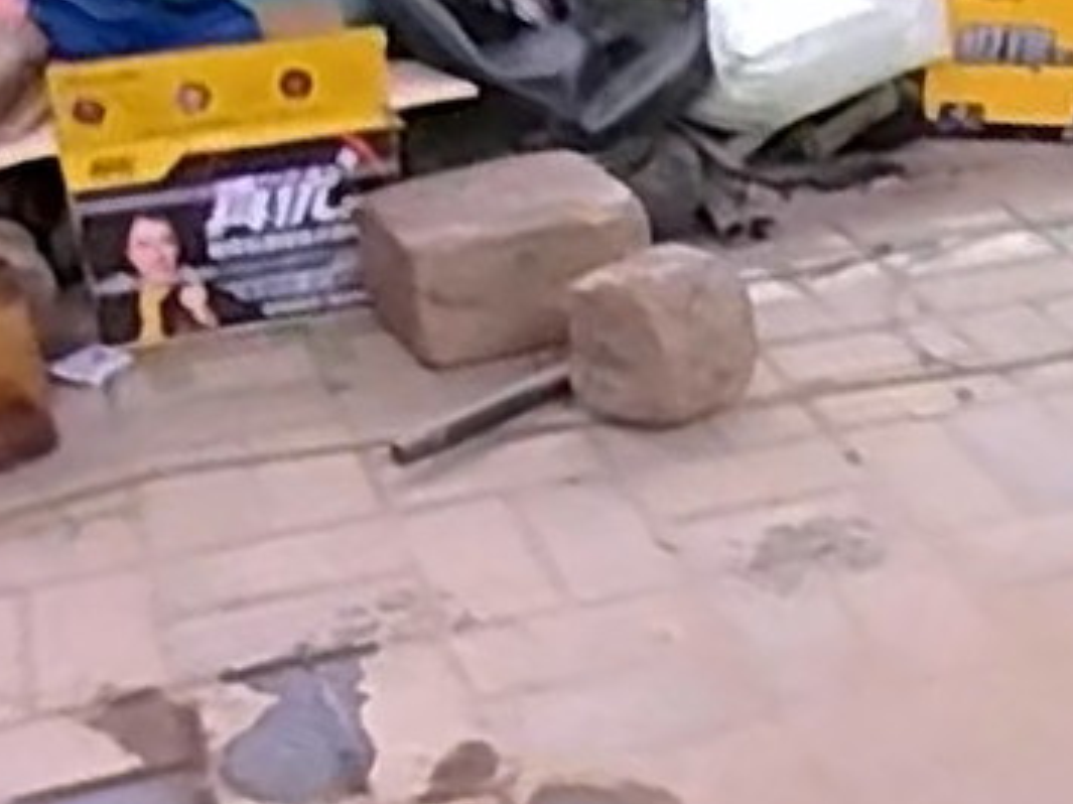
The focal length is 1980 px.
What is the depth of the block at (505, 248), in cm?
191.1
